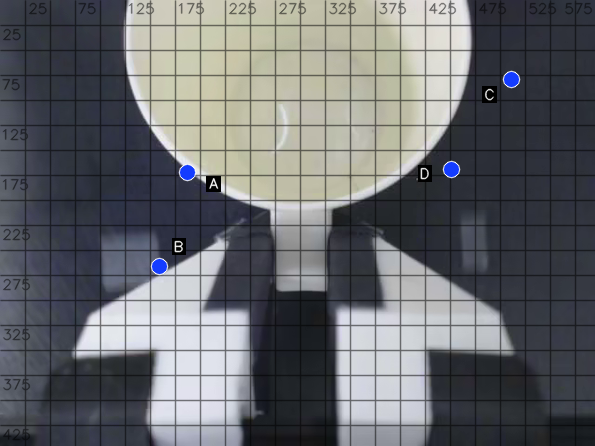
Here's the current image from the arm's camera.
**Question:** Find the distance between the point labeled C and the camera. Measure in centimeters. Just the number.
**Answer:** 22.8

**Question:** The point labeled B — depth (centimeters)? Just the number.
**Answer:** 23.4

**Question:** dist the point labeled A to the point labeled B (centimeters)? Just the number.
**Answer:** 3.9

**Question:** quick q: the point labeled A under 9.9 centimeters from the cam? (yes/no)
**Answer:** No

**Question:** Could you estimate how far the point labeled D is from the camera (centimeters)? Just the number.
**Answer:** 22.9

